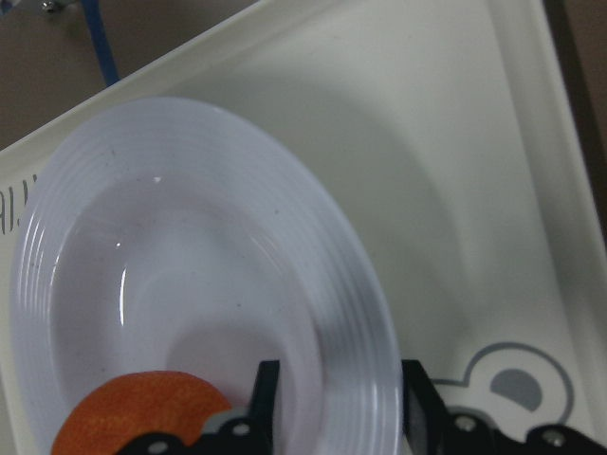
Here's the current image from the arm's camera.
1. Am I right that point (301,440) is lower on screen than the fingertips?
Yes.
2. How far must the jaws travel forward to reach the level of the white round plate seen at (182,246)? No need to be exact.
0.06 meters from the fingertips.
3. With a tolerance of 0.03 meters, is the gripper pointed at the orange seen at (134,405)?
No
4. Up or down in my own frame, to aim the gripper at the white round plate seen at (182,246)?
Shift up.
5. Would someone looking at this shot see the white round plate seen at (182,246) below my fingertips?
No.
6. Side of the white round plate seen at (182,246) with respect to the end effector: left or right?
I'm going with left.
